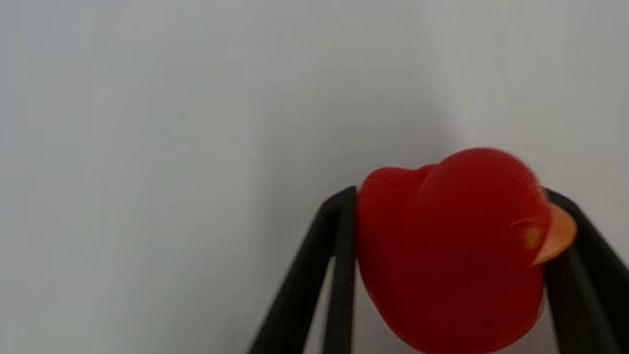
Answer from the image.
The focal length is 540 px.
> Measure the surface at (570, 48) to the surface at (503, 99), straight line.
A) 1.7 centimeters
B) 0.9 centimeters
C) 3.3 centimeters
C)
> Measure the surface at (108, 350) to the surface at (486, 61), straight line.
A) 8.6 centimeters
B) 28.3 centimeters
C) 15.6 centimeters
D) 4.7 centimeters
C)
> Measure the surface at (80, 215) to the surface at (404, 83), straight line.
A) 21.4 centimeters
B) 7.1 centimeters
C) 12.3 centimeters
C)
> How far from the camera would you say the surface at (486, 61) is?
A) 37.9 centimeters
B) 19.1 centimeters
B)
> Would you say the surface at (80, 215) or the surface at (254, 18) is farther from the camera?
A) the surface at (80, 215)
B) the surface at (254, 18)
B)
